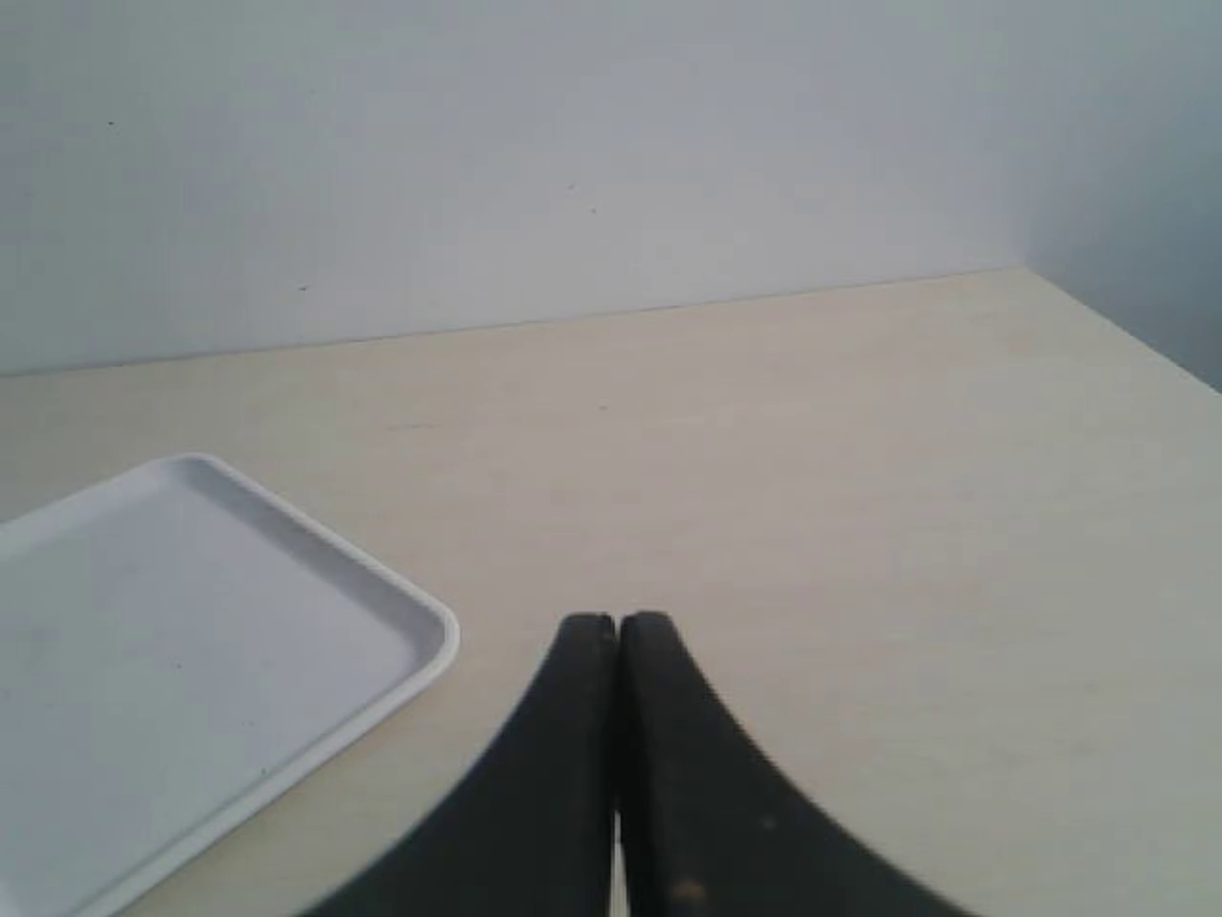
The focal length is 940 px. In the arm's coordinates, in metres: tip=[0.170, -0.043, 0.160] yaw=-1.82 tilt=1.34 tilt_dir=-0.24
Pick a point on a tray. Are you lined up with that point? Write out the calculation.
Tray: pixel (212, 652)
Going straight down, the gripper lands: below the image
Offset right in the image: about -0.179 m
Offset up in the image: about 0.204 m
Image right, in the arm's axes = (cos(yaw), sin(yaw)) = (cos(-1.82), sin(-1.82)) = (-0.247, -0.969)
Image up, in the arm's axes = (-sin(yaw), cos(yaw)) = (0.969, -0.247)
Move = offset right * image right + offset up * image up = -0.179 * (-0.247, -0.969) + 0.204 * (0.969, -0.247) = (0.242, 0.123) m
New position = tip + move = (0.170, -0.043) + (0.242, 0.123) = (0.412, 0.080) m
Distance to move = sqrt(0.242^2 + 0.123^2) = 0.271 m
Lined up (within 0.02 m)? 0.271 >= 0.02, so no
